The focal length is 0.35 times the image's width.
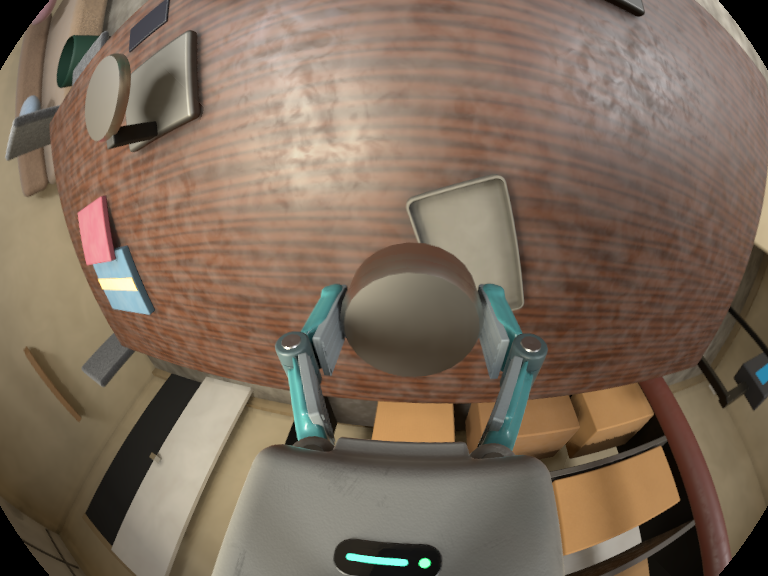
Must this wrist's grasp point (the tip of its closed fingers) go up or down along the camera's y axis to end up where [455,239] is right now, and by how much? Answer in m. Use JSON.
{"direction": "up", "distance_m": 0.084}

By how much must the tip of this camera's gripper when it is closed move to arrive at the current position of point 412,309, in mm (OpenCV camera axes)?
(-2, -4, -20)

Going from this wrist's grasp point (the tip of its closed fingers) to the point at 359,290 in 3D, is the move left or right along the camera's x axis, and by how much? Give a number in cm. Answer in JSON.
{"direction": "left", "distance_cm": 2.5}

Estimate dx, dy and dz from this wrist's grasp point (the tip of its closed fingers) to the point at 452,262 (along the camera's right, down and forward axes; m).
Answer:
(0.016, -0.024, -0.018)

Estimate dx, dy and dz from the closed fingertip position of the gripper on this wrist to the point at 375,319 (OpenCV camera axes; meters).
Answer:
(-0.018, 0.001, -0.015)

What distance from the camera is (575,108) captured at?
0.245 metres

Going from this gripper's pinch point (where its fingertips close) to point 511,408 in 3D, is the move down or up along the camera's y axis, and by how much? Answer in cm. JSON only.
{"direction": "down", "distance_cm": 2.4}

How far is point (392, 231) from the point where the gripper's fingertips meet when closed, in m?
0.269

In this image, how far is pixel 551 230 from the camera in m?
0.347

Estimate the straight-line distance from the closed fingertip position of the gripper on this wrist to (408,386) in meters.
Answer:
0.479

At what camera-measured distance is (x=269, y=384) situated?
643 millimetres

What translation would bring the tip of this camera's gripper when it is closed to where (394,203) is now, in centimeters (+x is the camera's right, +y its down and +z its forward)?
(0.0, -13.2, 22.8)

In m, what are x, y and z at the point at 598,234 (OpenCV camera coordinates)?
(0.354, -0.088, 0.333)

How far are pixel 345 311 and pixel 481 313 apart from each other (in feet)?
0.204

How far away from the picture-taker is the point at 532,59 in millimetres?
222

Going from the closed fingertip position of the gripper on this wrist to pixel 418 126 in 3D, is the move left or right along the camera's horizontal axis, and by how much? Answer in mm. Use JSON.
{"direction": "right", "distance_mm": 31}

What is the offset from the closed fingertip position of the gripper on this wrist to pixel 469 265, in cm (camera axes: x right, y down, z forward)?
(11.7, -4.8, 26.0)

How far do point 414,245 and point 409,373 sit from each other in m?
0.067

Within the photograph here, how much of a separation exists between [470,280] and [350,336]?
63mm

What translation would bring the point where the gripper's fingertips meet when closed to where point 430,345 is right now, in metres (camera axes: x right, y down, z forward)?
(0.008, 0.015, -0.010)
